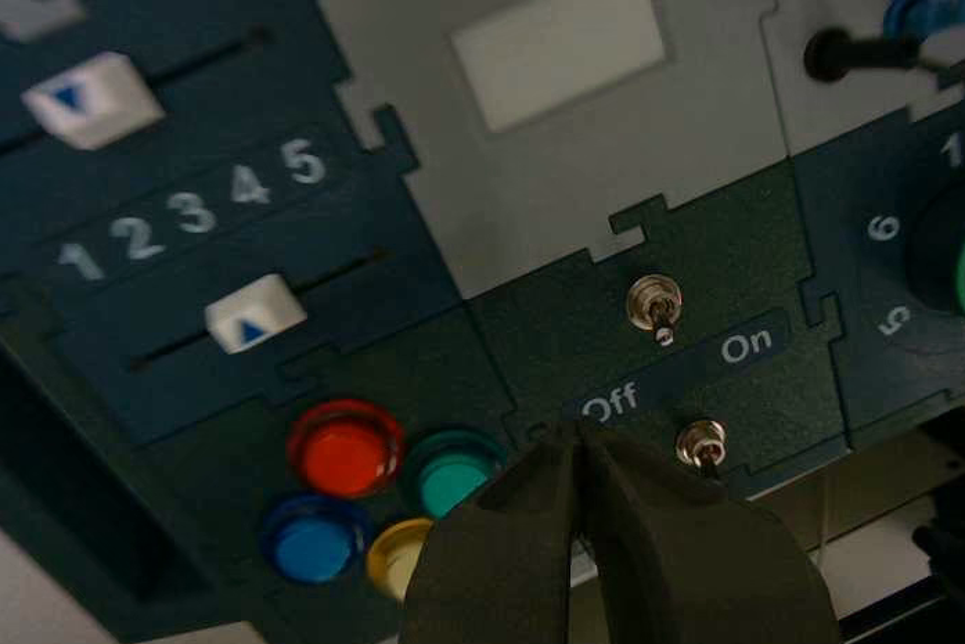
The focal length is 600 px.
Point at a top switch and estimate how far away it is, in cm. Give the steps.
Location: (652, 306)
Edge pixels: (649, 332), (659, 275)
Apparent span = √((659 − 649)² + (332 − 275)²) = 58 px
Actual span ≈ 1.7 cm
Depth = focal length × actual span ÷ apparent span = 600 × 1.7 ÷ 58 = 17.6 cm
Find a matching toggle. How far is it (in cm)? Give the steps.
Location: (702, 443)
Edge pixels: (676, 447), (724, 447)
Apparent span = 724 − 676 = 48 px
Actual span ≈ 1.5 cm
Depth = focal length × actual span ÷ apparent span = 600 × 1.5 ÷ 48 = 18.8 cm
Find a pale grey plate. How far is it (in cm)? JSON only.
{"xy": [558, 53], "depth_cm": 14.7}
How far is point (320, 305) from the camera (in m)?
0.16
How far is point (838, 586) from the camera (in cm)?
41.5
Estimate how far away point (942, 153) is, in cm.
17.4
